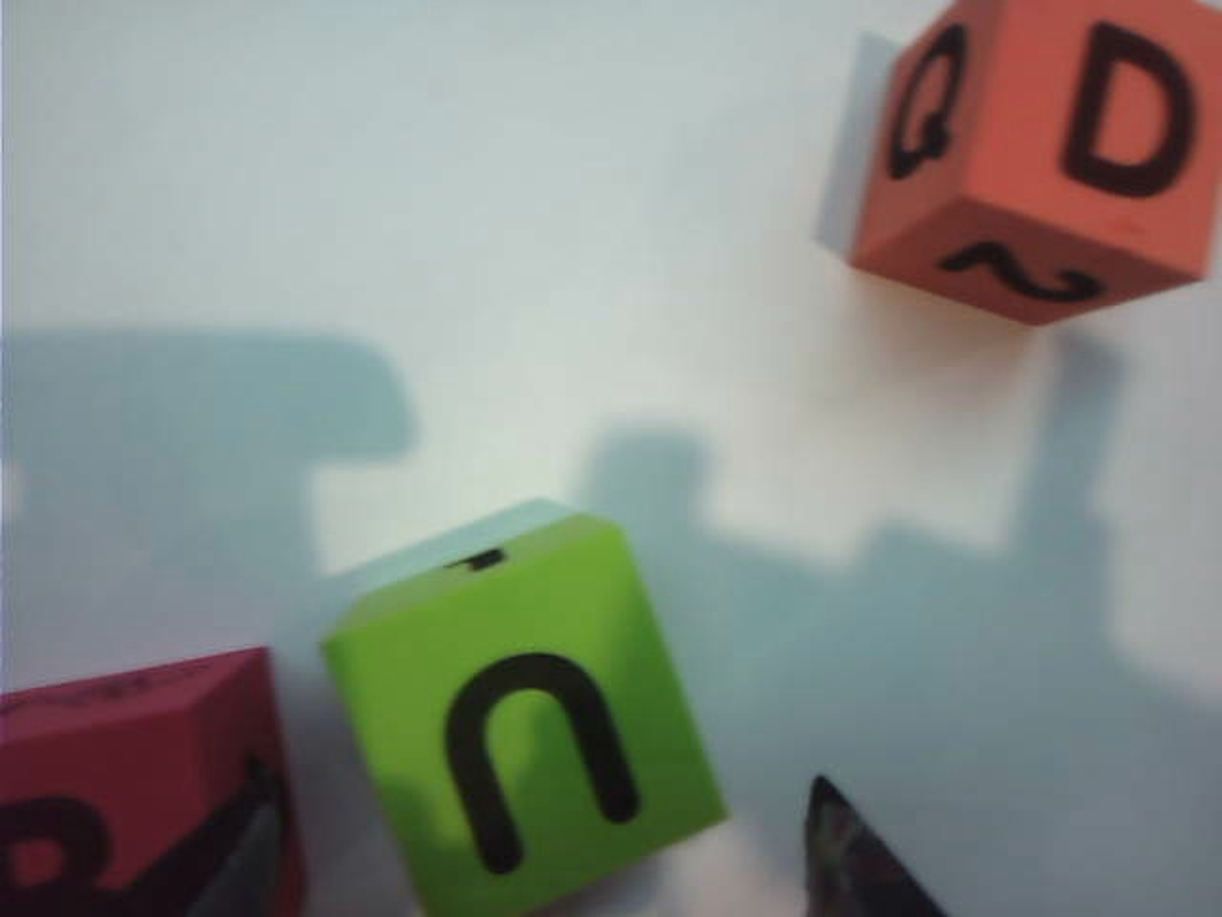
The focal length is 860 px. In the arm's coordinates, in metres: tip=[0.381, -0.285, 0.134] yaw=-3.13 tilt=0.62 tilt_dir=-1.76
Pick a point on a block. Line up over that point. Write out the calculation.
Block: pixel (506, 679)
Where the gripper would land: (528, 727)
Gap right in the image ≈ -0.003 m
Gap up in the image ≈ 0.008 m
Image right, in the arm's axes = (cos(yaw), sin(yaw)) = (cos(-3.13), sin(-3.13)) = (-1.000, -0.012)
Image up, in the arm's axes = (-sin(yaw), cos(yaw)) = (0.012, -1.000)
Move = gap right × image right + gap up × image up = -0.003 × (-1.000, -0.012) + 0.008 × (0.012, -1.000) = (0.003, -0.008) m
New position = tip + move = (0.381, -0.285) + (0.003, -0.008) = (0.384, -0.293) m
Length of the move = √(0.003² + (-0.008)²) = 0.009 m
Lined up to begin with (within 0.02 m)? 0.009 < 0.02, so yes
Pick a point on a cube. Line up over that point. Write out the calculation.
Cube: pixel (142, 778)
Where the gripper would land: (528, 727)
Gap right in the image ≈ -0.056 m
Gap up in the image ≈ -0.006 m
Image right, in the arm's axes = (cos(yaw), sin(yaw)) = (cos(-3.13), sin(-3.13)) = (-1.000, -0.012)
Image up, in the arm's axes = (-sin(yaw), cos(yaw)) = (0.012, -1.000)
Move = gap right × image right + gap up × image up = -0.056 × (-1.000, -0.012) + (-0.006) × (0.012, -1.000) = (0.056, 0.007) m
New position = tip + move = (0.381, -0.285) + (0.056, 0.007) = (0.437, -0.278) m
Length of the move = √(0.056² + 0.007²) = 0.056 m
Lined up to begin with (within 0.02 m)? 0.056 ≥ 0.02, so no
